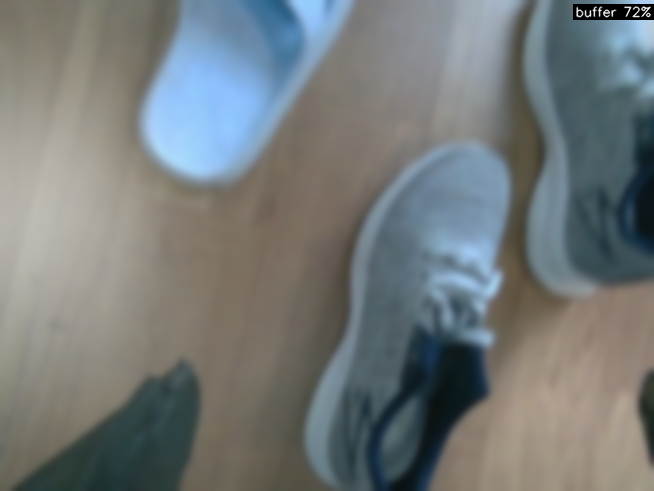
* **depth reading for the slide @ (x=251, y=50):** 14 inches
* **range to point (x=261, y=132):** 14 inches
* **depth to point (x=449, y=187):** 14 inches
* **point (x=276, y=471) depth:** 15 inches
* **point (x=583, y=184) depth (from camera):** 14 inches
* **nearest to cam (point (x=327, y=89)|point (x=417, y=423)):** point (x=417, y=423)
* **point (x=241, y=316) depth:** 15 inches
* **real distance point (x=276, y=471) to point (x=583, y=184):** 12 inches
